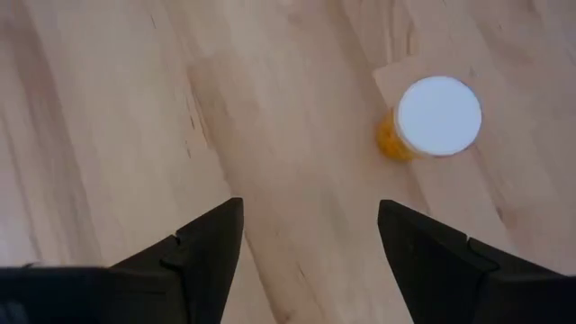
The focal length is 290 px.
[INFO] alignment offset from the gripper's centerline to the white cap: 0.07 m right, then 0.03 m up.
